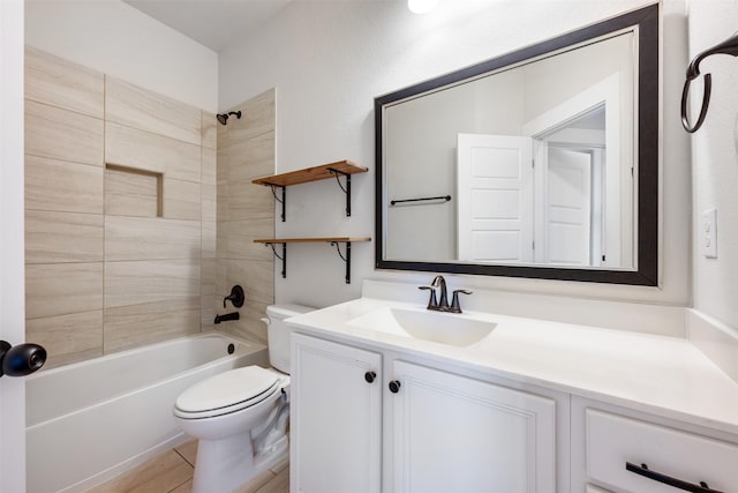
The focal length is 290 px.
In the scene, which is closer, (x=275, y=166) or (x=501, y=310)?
(x=501, y=310)

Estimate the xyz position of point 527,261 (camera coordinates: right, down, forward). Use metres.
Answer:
(0.61, 0.06, 1.10)

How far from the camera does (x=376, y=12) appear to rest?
4.89ft

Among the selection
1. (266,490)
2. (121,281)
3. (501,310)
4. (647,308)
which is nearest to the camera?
(647,308)

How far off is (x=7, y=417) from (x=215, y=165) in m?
2.17

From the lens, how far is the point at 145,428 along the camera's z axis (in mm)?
1523

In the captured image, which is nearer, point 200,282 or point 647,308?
point 647,308

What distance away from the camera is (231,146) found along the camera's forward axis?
89.2 inches

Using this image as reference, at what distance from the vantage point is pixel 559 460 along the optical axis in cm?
62

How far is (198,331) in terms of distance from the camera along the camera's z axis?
2.28 m

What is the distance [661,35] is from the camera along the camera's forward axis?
0.88m

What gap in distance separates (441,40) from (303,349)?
1436 millimetres

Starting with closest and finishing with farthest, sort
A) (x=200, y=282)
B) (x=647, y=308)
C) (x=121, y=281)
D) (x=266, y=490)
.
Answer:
(x=647, y=308) < (x=266, y=490) < (x=121, y=281) < (x=200, y=282)

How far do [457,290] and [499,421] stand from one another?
1.83 ft

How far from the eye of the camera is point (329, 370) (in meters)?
0.96

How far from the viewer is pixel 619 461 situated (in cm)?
56

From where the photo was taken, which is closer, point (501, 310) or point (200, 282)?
point (501, 310)

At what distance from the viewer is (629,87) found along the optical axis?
0.92m

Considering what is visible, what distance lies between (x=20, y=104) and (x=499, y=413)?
123 centimetres

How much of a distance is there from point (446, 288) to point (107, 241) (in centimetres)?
210

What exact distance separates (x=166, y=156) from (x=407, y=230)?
1.90m

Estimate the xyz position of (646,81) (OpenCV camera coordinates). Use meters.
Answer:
(0.86, -0.51, 0.89)

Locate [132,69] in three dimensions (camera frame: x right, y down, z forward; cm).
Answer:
(-160, -119, 195)
